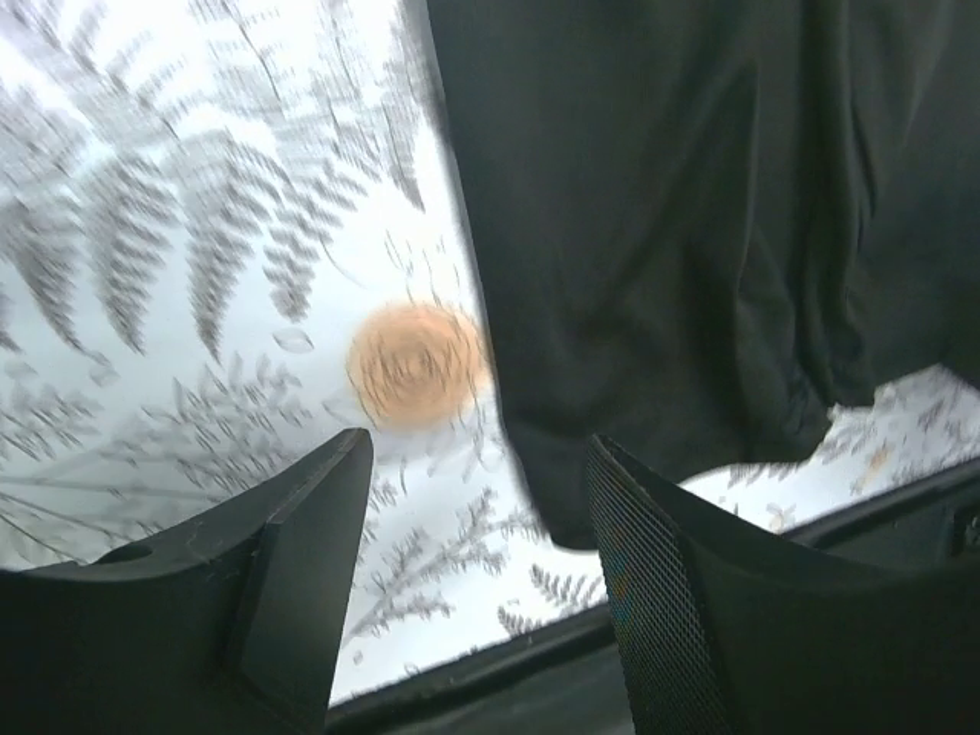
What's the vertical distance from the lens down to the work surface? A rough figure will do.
approximately 16cm
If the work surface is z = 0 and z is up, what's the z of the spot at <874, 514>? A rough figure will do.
approximately 0cm
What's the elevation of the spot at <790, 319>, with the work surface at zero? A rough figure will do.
approximately 2cm
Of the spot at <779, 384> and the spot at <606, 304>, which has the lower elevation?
the spot at <606, 304>
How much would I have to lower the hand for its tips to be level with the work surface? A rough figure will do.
approximately 4cm
